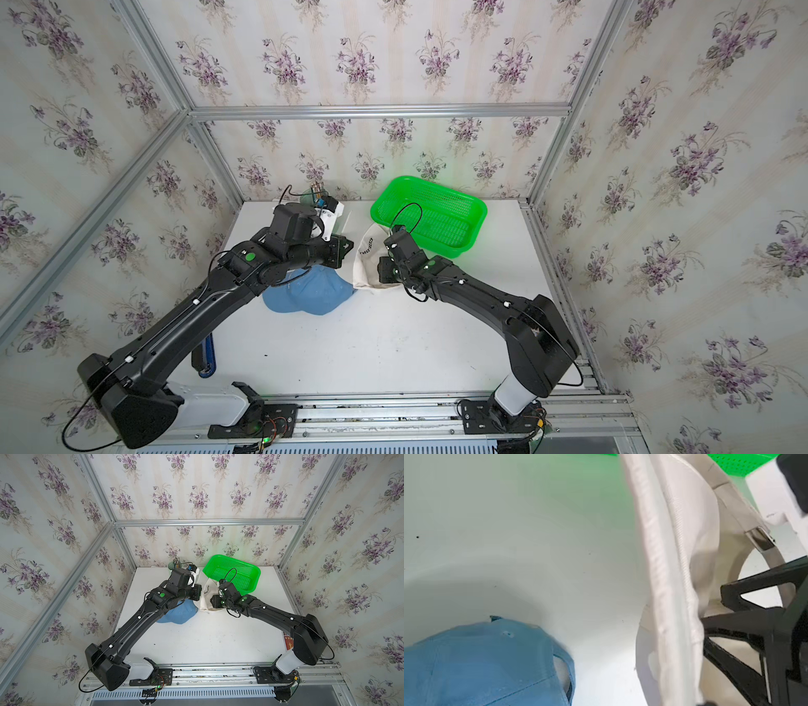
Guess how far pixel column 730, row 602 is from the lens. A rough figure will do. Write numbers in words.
Twenty-five centimetres
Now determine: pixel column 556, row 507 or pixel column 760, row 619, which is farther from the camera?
Pixel column 556, row 507
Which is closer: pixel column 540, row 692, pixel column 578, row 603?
Pixel column 540, row 692
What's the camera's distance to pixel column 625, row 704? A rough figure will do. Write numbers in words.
Thirty-seven centimetres
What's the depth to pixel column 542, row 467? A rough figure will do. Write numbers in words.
Forty-three centimetres
